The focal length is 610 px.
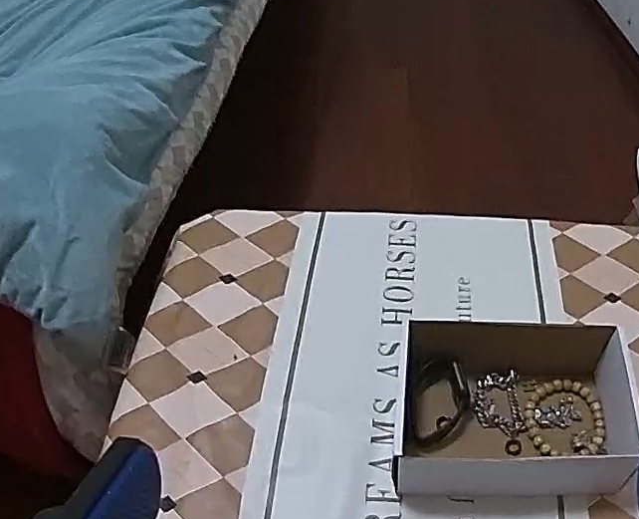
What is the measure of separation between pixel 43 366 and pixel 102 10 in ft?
1.799

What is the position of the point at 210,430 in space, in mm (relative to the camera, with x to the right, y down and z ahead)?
(-93, 141, 490)

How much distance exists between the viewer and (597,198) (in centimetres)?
131.0

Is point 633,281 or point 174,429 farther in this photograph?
point 633,281

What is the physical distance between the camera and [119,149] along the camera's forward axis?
2.074 feet

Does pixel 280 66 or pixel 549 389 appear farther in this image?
pixel 280 66

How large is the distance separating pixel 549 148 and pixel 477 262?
0.991 meters

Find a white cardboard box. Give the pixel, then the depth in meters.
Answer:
(521,475), 0.396 meters

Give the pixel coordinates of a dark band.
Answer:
(436, 403)

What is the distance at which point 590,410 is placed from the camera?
1.532 ft

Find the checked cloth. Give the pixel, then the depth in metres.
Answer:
(212, 379), 0.527 metres

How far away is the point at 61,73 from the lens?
2.109 feet

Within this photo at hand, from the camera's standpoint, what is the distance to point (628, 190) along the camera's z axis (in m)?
1.326

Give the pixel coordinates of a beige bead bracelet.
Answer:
[565, 413]

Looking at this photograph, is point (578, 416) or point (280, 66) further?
point (280, 66)

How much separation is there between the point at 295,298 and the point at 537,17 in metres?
1.890

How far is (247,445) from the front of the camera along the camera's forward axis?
47.9 centimetres

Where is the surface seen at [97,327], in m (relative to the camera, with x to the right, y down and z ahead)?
(-0.219, 0.065, 0.569)

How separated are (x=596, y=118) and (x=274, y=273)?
1.302 m

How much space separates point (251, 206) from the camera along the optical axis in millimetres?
1363

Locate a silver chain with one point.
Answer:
[498,400]

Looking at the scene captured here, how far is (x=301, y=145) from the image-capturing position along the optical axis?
4.949ft
